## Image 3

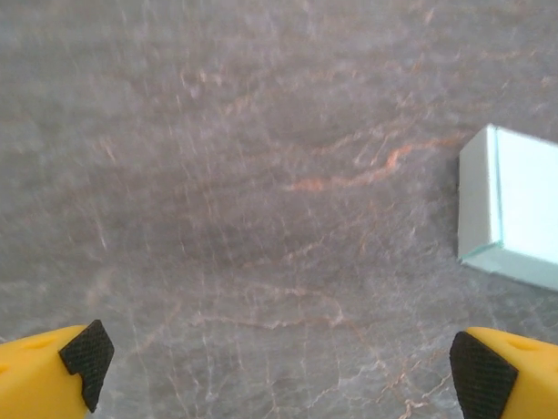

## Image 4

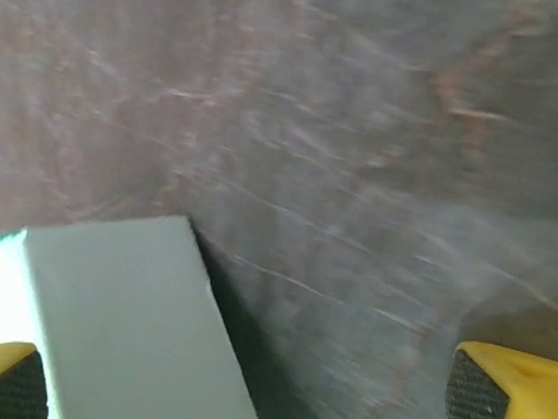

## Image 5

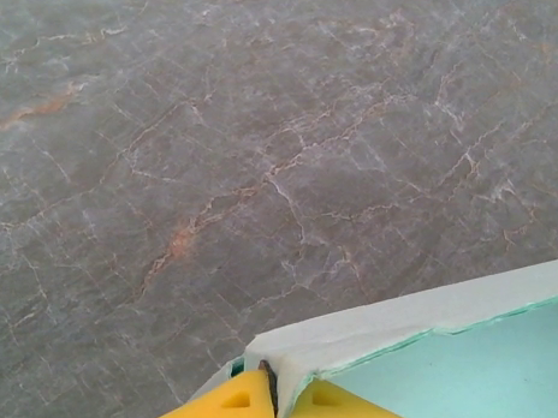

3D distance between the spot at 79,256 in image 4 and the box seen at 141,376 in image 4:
2.8 cm
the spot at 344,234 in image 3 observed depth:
26.7 cm
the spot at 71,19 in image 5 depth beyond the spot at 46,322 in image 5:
8.6 cm
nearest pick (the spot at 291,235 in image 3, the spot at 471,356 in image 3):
the spot at 471,356 in image 3
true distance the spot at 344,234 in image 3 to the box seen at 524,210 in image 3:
12.6 cm
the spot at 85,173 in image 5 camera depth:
22.9 cm
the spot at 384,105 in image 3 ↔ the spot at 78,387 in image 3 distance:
31.4 cm
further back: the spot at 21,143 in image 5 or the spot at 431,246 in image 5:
the spot at 431,246 in image 5
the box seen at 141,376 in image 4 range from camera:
11.2 cm
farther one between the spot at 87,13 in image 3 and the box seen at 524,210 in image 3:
the spot at 87,13 in image 3
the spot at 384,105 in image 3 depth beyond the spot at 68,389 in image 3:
24.8 cm
